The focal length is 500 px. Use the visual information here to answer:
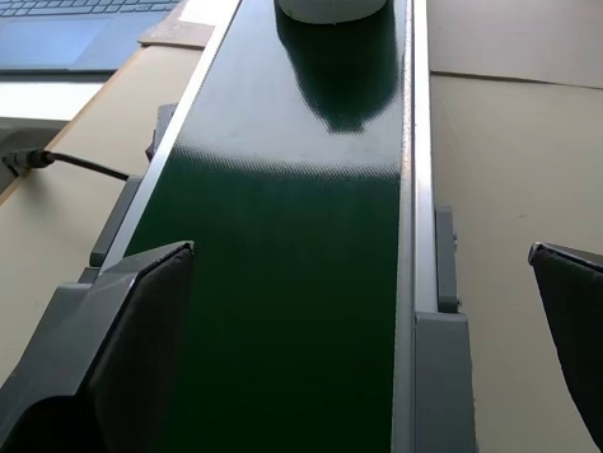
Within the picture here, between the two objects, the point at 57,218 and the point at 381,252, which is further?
the point at 57,218

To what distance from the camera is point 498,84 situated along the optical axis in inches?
10.89

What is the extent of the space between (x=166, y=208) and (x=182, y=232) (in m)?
0.01

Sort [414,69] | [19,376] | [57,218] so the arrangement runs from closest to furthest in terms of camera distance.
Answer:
[19,376] → [414,69] → [57,218]

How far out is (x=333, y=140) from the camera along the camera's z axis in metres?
0.17

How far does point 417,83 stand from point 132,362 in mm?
154

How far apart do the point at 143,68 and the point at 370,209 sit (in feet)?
0.76

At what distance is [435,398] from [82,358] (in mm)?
80

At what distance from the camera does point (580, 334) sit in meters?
0.08

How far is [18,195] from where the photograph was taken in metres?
0.26

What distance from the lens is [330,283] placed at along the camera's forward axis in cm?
13.7

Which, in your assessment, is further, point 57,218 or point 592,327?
point 57,218

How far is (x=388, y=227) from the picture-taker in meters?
0.15

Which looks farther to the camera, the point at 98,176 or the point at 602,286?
the point at 98,176

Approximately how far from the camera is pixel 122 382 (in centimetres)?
6.7

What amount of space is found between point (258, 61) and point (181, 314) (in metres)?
0.14

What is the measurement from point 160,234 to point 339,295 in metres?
0.06

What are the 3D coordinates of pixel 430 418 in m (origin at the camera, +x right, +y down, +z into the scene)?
(0.029, 0.043, 0.110)

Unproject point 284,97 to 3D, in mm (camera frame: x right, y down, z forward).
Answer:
(-6, -48, 187)

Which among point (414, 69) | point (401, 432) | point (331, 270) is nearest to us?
point (401, 432)

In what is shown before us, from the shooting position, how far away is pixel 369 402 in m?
0.12

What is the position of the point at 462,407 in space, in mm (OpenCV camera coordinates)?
(36, 41, 110)

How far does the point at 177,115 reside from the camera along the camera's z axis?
0.617 ft
